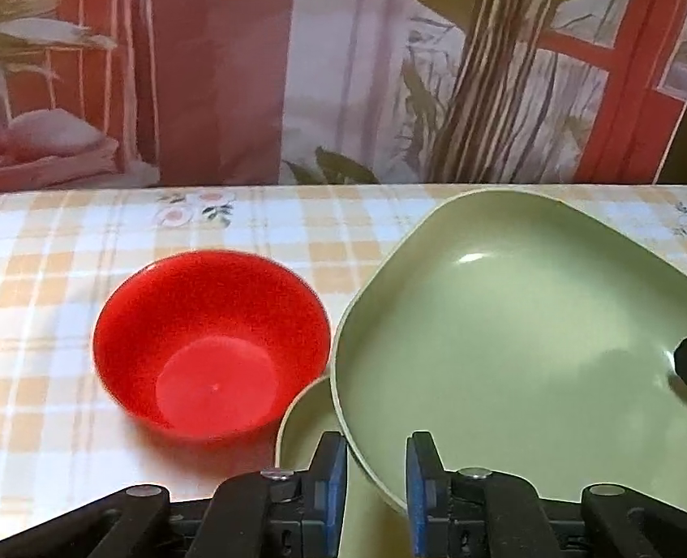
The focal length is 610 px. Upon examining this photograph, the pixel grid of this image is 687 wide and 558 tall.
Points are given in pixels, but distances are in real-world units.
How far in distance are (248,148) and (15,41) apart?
217 mm

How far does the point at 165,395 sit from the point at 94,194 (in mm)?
204

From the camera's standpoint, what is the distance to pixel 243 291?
1.021 ft

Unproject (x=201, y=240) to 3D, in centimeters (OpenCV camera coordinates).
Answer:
(-9.2, -2.5, 38.8)

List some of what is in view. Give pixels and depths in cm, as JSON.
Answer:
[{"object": "green plate", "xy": [531, 355], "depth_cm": 20.6}, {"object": "red bowl", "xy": [215, 355], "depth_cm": 30.8}]

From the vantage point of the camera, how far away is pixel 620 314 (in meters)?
0.215

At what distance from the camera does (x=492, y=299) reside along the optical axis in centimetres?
21.4

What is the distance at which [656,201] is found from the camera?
455 millimetres

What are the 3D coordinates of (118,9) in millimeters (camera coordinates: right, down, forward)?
(-166, -197, 394)

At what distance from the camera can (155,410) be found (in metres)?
0.280

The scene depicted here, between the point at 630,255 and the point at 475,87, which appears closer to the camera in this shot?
the point at 630,255

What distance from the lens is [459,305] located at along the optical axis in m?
0.209

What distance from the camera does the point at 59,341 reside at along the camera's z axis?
0.334 meters

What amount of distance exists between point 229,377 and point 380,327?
13.1 centimetres

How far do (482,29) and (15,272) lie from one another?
37.9 cm

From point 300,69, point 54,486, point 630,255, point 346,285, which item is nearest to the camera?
point 630,255

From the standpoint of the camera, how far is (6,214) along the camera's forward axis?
40.4 cm

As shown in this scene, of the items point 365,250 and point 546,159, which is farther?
point 546,159
